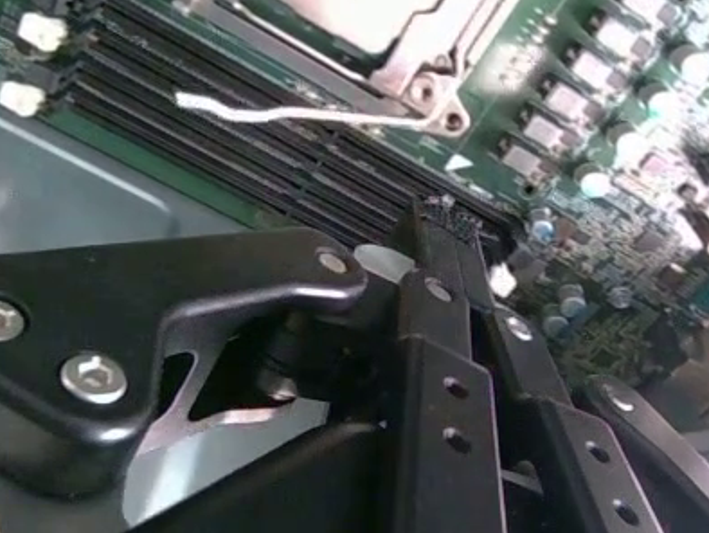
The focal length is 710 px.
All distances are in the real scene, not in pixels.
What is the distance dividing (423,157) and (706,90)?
0.268ft

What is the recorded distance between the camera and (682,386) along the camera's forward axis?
22.3 cm

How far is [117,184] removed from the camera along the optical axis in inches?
8.49

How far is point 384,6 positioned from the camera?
0.183m

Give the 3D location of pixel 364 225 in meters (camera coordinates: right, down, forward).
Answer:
(0.003, -0.013, 0.224)

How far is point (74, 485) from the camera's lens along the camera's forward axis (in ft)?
0.230

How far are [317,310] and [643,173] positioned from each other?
0.468 ft

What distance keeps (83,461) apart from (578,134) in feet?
0.571

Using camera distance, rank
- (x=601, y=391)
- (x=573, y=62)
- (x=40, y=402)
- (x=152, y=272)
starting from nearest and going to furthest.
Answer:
(x=40, y=402)
(x=152, y=272)
(x=601, y=391)
(x=573, y=62)

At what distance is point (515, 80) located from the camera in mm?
199

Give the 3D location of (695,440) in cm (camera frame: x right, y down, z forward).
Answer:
(9.8, 5.0, 19.8)

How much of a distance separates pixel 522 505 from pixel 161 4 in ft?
0.538

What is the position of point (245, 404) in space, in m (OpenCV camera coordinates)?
(-0.016, 0.021, 0.107)

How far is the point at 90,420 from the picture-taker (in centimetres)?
6.8

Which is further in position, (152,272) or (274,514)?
(152,272)

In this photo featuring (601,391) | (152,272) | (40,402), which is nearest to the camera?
(40,402)

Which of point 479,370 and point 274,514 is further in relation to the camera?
point 479,370

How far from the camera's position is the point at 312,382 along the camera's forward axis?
0.111m

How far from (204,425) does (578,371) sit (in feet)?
0.599

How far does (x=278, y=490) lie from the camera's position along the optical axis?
0.074m

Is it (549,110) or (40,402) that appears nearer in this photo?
(40,402)

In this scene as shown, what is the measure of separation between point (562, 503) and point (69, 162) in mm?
179

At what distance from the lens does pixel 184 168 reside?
0.218m
